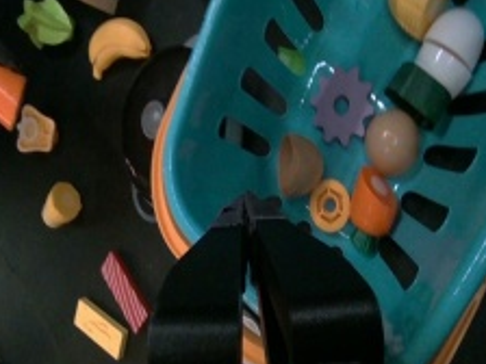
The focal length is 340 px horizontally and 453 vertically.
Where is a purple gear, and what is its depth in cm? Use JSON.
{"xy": [346, 120], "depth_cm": 29.2}
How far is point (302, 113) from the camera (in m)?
0.32
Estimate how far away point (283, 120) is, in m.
0.31
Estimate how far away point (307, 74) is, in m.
0.32
